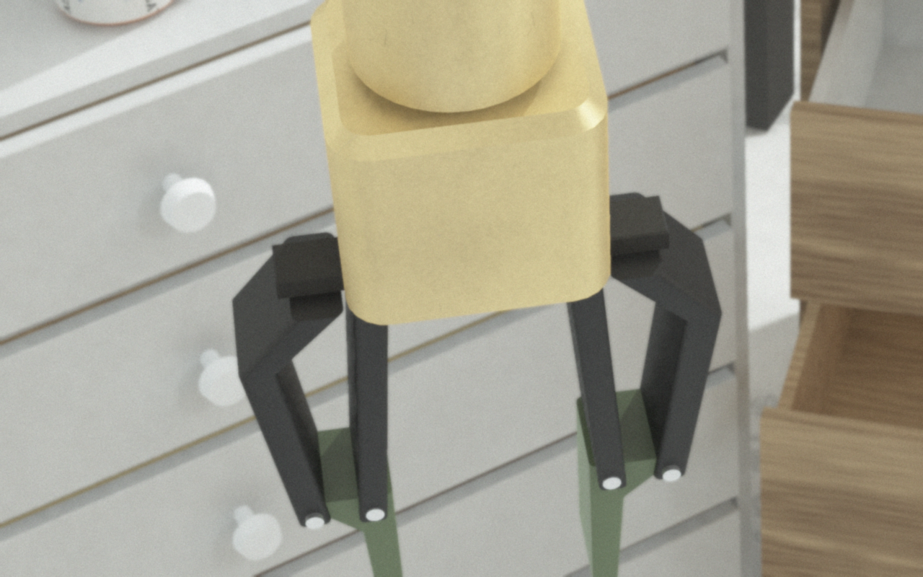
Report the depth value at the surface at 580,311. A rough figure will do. 0.6 meters
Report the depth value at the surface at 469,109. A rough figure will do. 0.5 meters
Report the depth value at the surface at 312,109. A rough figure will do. 1.3 meters
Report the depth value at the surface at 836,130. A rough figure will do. 1.4 meters
